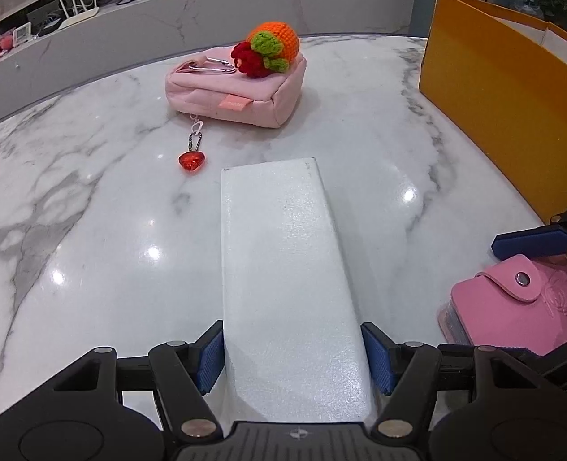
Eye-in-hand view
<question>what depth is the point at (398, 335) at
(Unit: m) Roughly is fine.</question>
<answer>About 0.16 metres</answer>
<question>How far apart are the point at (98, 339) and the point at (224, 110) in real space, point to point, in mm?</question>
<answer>About 178 millimetres</answer>
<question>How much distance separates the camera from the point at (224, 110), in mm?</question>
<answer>About 237 millimetres</answer>
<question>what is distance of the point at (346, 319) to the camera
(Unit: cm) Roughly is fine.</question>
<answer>About 13 centimetres</answer>
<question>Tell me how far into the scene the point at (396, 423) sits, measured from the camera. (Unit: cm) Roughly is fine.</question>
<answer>About 6 centimetres</answer>
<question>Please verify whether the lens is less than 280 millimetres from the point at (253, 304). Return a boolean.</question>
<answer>True</answer>
